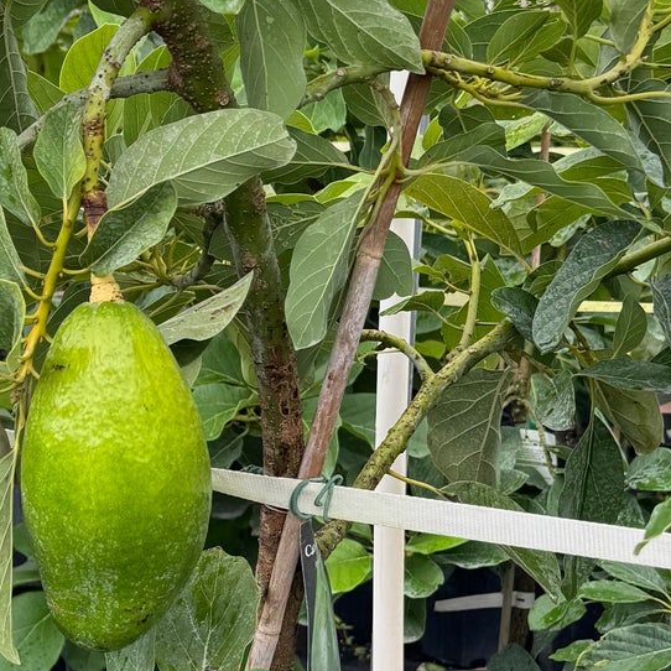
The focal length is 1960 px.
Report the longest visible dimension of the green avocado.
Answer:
Approx. 14.9 cm
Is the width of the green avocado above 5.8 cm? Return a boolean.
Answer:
True
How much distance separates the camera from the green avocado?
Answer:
Approx. 82.3 cm
